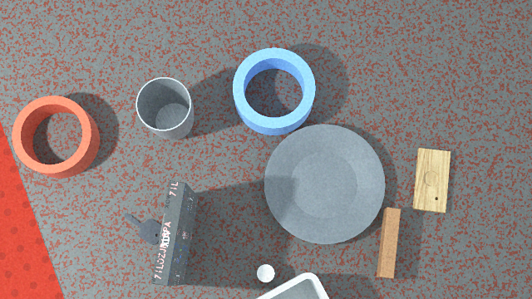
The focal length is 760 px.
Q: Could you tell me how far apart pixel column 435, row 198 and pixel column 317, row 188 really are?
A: 0.150 meters
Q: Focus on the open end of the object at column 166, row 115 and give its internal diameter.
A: 0.061 meters
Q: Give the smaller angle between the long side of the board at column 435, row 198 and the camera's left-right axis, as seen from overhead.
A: 83 degrees
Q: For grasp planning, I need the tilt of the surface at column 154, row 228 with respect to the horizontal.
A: 0 degrees
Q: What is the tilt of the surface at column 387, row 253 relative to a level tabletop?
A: 1 degree
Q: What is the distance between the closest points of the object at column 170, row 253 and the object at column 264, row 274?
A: 0.089 meters
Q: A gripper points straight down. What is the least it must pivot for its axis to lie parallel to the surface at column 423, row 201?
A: 90 degrees
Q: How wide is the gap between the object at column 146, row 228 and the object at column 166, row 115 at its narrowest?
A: 0.103 meters
